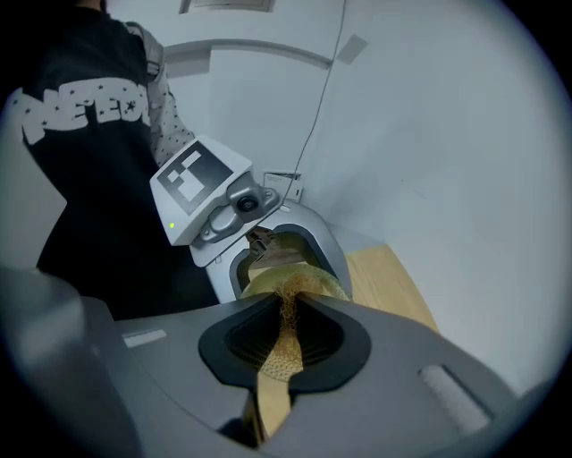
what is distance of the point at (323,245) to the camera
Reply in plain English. The point at (323,245) is at a depth of 11.5 cm.
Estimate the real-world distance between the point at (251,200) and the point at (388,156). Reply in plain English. The real-world distance between the point at (251,200) and the point at (388,156) is approximately 62.6 cm.
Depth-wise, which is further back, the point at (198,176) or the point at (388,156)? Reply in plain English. Comparing the point at (388,156) and the point at (198,176), the more distant object is the point at (388,156).
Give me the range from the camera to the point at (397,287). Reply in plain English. In camera coordinates, the point at (397,287) has a depth of 36.7 cm.
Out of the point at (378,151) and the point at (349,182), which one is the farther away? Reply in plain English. For the point at (378,151) versus the point at (349,182), the deeper object is the point at (349,182).
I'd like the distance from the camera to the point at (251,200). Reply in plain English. In this image, the depth of the point at (251,200) is roughly 9.9 cm.
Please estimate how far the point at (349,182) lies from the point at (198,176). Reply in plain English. distance from the point at (349,182) to the point at (198,176) is roughly 73.7 cm
